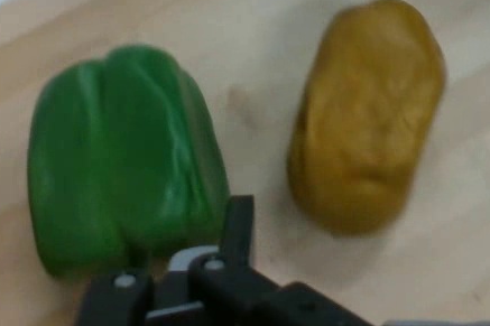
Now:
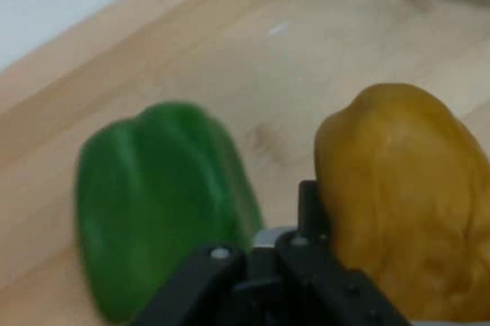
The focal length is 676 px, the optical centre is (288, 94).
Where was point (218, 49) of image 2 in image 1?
[197, 9]
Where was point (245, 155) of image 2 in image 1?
[215, 115]
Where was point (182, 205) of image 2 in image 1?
[140, 145]
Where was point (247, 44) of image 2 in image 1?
[227, 5]
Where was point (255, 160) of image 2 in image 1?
[225, 121]
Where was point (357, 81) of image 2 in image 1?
hidden
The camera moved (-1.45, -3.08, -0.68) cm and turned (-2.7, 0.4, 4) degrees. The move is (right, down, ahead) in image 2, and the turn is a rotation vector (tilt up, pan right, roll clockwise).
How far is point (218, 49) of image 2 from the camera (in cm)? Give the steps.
In image 1: (197, 9)
Lens distortion: small
With the camera's turn undone = (197, 9) rotated by (2.7, -0.4, -4) degrees = (185, -17)
Disparity in y = -17 − 49 = -66 px
Pixels from centre = -17 − 94 = -111 px
Depth = (focal length × move down − pixels from centre × move ahead) / disparity = (676 × (-3.08) − (-111) × (-0.68)) / (-66) = (-2082.08 − 75.48) / (-66) = -2157.56 / (-66) = 32.7 cm
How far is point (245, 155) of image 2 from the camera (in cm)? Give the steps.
In image 1: (215, 115)
Lens distortion: small
With the camera's turn undone = (215, 115) rotated by (2.7, -0.4, -4) degrees = (211, 88)
Disparity in y = 88 − 155 = -67 px
Pixels from centre = 88 − 94 = -6 px
Depth = (focal length × move down − pixels from centre × move ahead) / disparity = (676 × (-3.08) − (-6) × (-0.68)) / (-67) = (-2082.08 − 4.08) / (-67) = -2086.16 / (-67) = 31.1 cm
